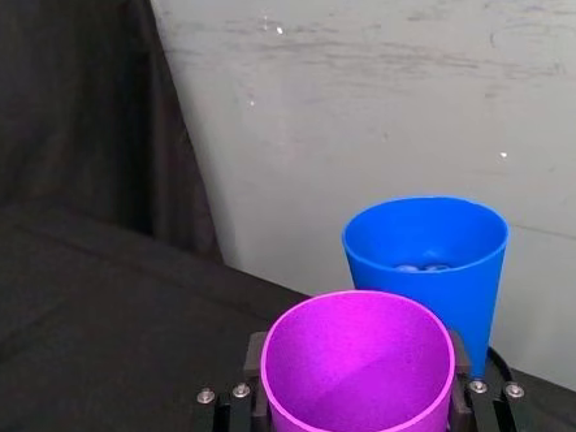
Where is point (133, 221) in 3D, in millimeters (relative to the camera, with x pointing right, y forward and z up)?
(-273, 927, -9)

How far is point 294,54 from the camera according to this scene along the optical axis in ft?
2.320

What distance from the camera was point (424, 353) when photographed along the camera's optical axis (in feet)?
0.501

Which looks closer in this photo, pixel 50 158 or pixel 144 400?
pixel 144 400

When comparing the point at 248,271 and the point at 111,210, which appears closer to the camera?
the point at 111,210

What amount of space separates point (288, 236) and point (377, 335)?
752 millimetres

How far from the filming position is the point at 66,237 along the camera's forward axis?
65.1cm

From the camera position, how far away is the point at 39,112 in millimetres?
763

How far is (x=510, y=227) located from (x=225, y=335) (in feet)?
1.209

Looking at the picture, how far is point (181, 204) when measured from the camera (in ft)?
3.100

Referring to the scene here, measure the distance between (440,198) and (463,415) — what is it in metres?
0.111

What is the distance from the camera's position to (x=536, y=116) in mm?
519

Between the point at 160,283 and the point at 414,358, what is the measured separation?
1.333 ft

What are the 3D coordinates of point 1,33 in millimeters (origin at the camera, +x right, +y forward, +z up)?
(-390, 703, 250)

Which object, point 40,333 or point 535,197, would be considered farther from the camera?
point 535,197

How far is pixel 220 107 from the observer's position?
0.875 meters

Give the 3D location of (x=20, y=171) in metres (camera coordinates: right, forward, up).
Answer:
(-0.394, 0.771, 0.067)

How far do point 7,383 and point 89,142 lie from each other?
476mm

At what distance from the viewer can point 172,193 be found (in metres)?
0.943

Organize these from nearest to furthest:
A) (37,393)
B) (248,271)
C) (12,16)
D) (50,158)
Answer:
(37,393), (12,16), (50,158), (248,271)

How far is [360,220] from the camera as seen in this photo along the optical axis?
219mm

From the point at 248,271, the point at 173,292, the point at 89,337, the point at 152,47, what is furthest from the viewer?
the point at 248,271

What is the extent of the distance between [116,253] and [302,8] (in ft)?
1.270
